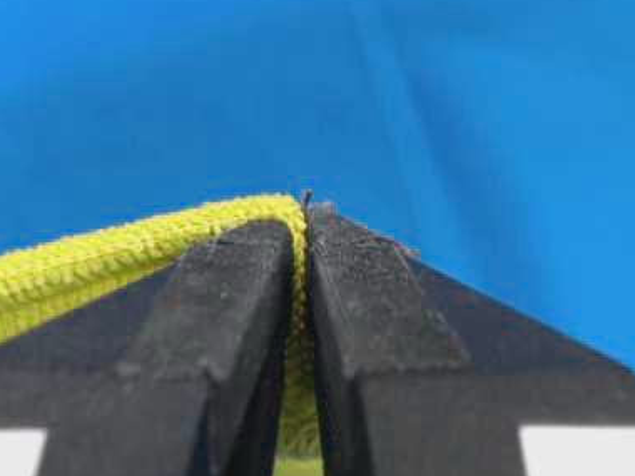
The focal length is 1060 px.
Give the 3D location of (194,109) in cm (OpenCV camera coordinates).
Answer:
(-4.6, -4.8, 39.5)

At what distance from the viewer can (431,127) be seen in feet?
1.21

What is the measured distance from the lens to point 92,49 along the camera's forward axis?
418mm

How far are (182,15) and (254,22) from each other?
0.03 meters

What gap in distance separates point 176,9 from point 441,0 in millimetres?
105

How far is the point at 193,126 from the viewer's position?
392 mm

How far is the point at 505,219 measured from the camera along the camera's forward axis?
0.35 metres

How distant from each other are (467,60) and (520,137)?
0.04 metres

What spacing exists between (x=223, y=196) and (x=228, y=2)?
85 mm

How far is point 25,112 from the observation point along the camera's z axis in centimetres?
41.3

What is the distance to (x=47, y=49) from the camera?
1.391 ft

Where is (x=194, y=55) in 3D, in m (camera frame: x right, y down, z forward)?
(-0.047, -0.070, 0.405)

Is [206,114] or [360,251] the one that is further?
[206,114]

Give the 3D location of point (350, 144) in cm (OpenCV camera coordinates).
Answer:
(1.1, -3.3, 37.3)

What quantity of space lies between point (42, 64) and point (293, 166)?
0.12 meters

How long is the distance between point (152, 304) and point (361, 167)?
27.0 centimetres

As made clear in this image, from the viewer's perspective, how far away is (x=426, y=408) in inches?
3.09

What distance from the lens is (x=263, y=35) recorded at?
1.316 ft

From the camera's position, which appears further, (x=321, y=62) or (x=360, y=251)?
(x=321, y=62)

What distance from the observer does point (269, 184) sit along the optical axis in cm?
37.4
